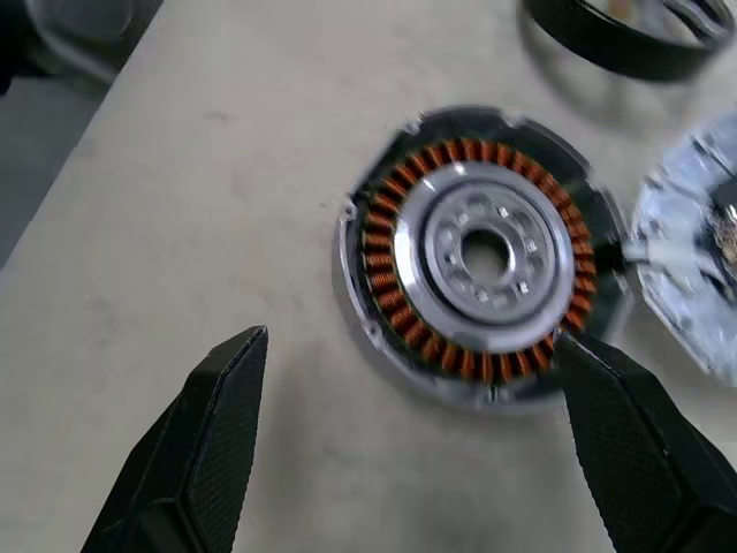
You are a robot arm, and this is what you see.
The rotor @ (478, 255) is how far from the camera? Looks like 14.1 centimetres.
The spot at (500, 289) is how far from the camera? Looks like 13.2 centimetres.
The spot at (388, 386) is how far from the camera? Looks like 12.8 centimetres.
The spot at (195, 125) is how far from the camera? Looks like 14.1 centimetres.
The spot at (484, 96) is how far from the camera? Looks like 16.6 centimetres.
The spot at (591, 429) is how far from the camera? Looks like 8.5 centimetres.
